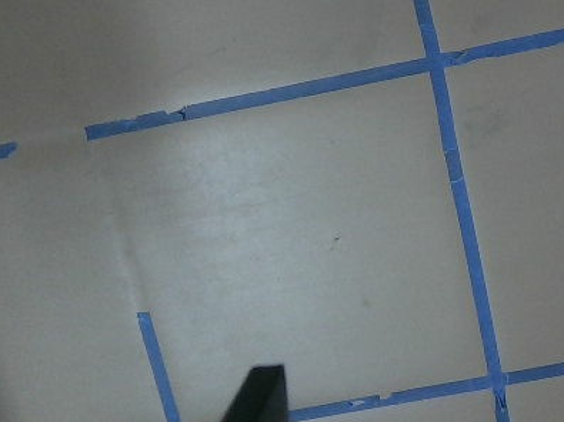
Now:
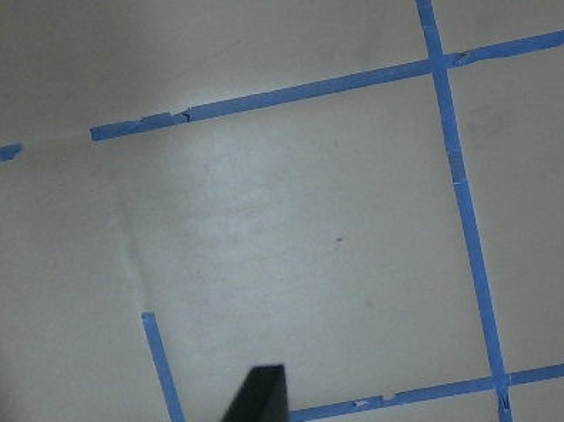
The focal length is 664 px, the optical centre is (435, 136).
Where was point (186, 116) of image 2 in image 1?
[182, 114]
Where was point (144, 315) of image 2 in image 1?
[140, 315]
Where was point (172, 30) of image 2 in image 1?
[167, 29]
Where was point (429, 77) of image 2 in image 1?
[426, 76]
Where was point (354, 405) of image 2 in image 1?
[351, 405]
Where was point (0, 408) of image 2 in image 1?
out of view
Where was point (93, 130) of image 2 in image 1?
[88, 129]
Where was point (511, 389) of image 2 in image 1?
[509, 389]
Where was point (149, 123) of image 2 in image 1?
[144, 122]
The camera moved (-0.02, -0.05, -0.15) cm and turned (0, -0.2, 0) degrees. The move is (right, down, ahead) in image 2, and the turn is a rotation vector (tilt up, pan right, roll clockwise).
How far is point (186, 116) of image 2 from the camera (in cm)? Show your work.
Match in image 1: (182, 114)
Lens distortion: small
With the camera's turn undone = (182, 114) rotated by (0, 0.2, 0) degrees = (185, 114)
Disparity in y = 114 - 116 = -2 px, too small to triangulate
Depth by eye ≈ 46.7 cm
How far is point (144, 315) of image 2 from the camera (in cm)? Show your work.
Match in image 1: (140, 315)
Lens distortion: small
With the camera's turn undone = (140, 315) rotated by (0, 0.2, 0) degrees = (143, 315)
Disparity in x = 143 - 144 = -1 px, too small to triangulate
Depth by eye ≈ 49.2 cm
